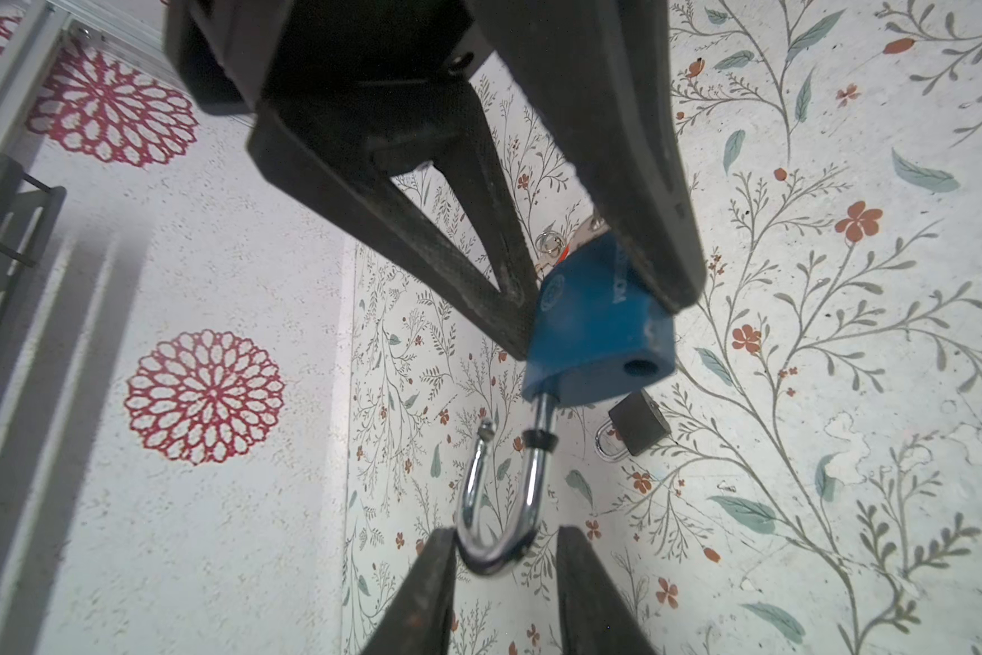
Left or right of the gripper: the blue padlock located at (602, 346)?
Right
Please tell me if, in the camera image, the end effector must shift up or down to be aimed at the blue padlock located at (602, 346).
Up
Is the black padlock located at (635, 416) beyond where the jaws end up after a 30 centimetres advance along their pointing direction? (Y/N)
N
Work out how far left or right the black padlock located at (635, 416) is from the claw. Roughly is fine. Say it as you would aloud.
Right by nine centimetres
